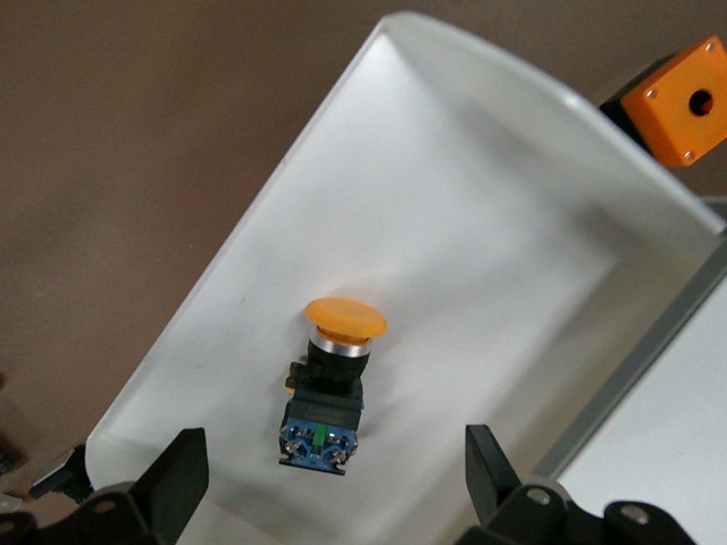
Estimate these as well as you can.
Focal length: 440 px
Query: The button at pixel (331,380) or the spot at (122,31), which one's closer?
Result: the button at pixel (331,380)
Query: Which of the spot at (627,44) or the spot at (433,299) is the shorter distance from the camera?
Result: the spot at (433,299)
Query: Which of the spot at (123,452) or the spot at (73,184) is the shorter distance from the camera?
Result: the spot at (123,452)
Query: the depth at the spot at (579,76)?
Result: about 41.6 cm
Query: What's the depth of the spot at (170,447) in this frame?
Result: about 13.3 cm
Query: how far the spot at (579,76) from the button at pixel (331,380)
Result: about 38.8 cm
